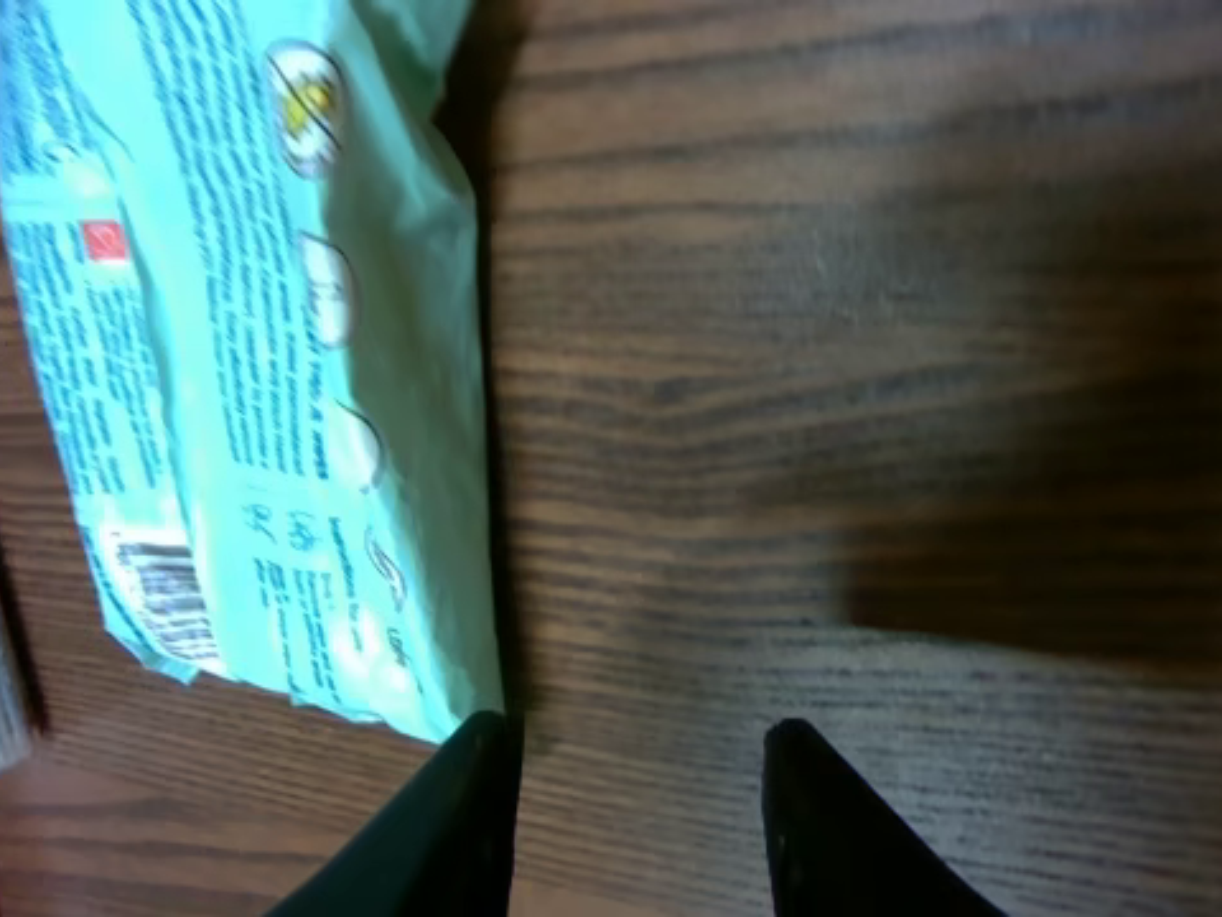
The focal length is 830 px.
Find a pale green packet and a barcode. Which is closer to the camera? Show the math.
Pale green packet: pixel (238, 199), depth ≈ 9.8 cm
Barcode: pixel (159, 564), depth ≈ 12.9 cm
Comparison: 9.8 < 12.9
Answer: pale green packet
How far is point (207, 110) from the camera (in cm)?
9.4
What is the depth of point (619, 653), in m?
0.126
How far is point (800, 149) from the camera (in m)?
0.096
